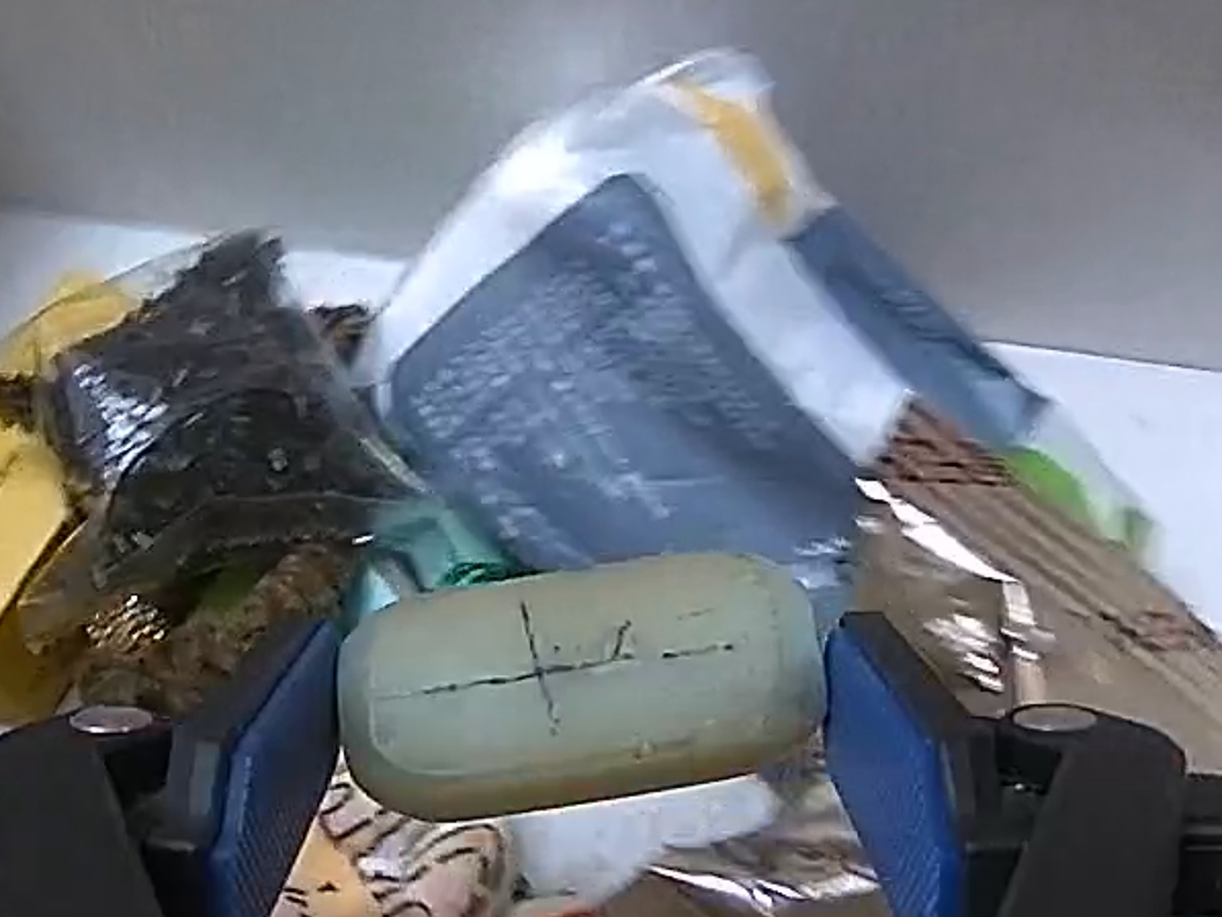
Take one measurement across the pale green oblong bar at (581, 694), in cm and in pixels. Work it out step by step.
Real span ≈ 2.2 cm
Endpoints: (564, 572), (597, 803)
Span in pixels = √((597 - 564)² + (803 - 572)²) = 233 px
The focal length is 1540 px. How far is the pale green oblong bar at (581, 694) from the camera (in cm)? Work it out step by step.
Distance from the camera = focal length × real span / span in pixels = 1540 × 2.2 / 233 = 14.5 cm
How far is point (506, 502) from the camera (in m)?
0.234
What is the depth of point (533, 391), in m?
0.230
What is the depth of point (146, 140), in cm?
28.5
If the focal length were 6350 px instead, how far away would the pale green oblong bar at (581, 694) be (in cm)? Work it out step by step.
Distance from the camera = focal length × real span / span in pixels = 6350 × 2.2 / 233 = 60.0 cm
